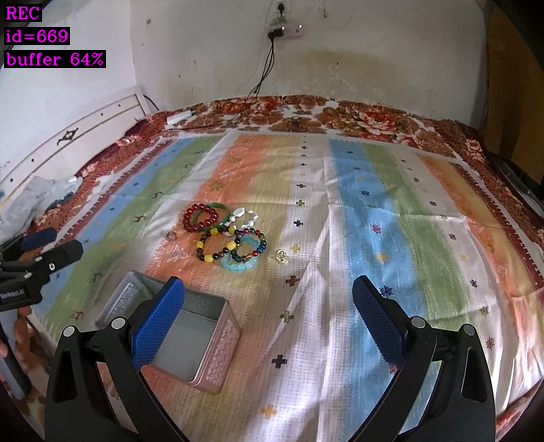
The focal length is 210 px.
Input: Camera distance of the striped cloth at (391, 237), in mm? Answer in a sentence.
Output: In this image, the depth of the striped cloth at (391, 237) is roughly 318 millimetres.
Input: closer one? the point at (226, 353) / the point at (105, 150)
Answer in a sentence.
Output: Weighing the point at (226, 353) against the point at (105, 150) for camera distance, the nearer is the point at (226, 353).
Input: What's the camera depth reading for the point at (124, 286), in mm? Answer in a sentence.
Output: The point at (124, 286) is at a depth of 198 millimetres.
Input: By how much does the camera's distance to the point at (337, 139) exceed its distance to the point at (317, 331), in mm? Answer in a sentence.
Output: Relative to the camera, the point at (337, 139) is deeper than the point at (317, 331) by 463 millimetres.
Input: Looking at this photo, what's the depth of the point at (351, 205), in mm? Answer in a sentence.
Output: Relative to the camera, the point at (351, 205) sits at a depth of 380 millimetres.
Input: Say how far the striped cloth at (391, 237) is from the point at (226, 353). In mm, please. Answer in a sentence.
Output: The striped cloth at (391, 237) and the point at (226, 353) are 307 millimetres apart.
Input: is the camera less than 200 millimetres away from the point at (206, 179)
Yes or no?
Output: no
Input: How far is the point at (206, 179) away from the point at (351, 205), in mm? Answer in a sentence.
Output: The Euclidean distance from the point at (206, 179) to the point at (351, 205) measures 344 millimetres.
